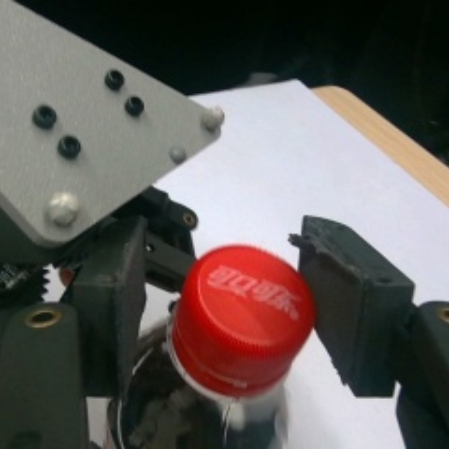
Looking at the red cap at column 244, row 313, how wide is it in inches?
Answer: About 1.2 inches.
